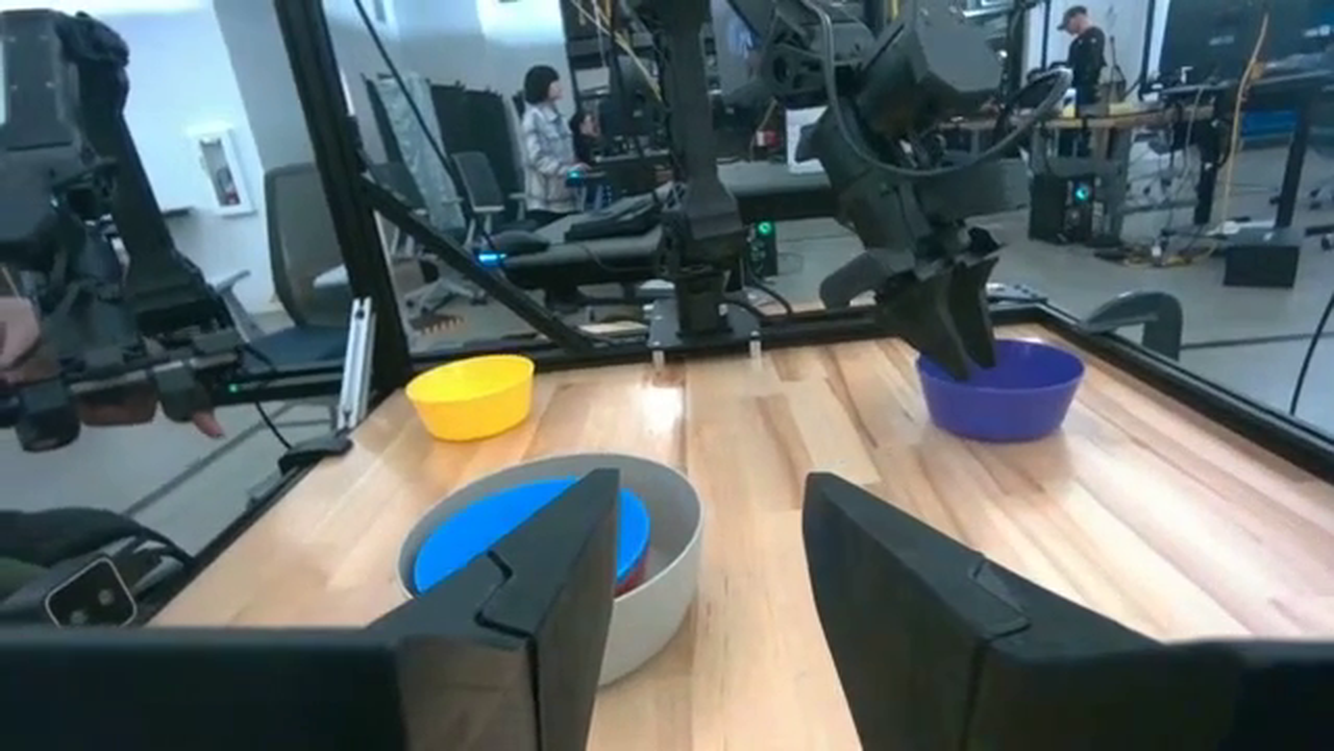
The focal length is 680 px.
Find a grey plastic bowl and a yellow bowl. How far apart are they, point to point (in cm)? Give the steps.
Grey plastic bowl: pixel (651, 608), depth ≈ 30.2 cm
Yellow bowl: pixel (484, 403), depth ≈ 60.2 cm
Offset in the image plane ≈ 17.3 cm
Depth offset = 60.2 - 30.2 = 30.0 cm
Straight-line distance = √(offset in the image plane² + depth offset²) = √(17.3² + 30.0²) = 34.6 cm
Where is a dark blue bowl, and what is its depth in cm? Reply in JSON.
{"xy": [1003, 407], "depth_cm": 48.3}
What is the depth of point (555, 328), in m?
0.762
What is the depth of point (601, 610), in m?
0.089
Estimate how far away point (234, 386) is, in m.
0.812
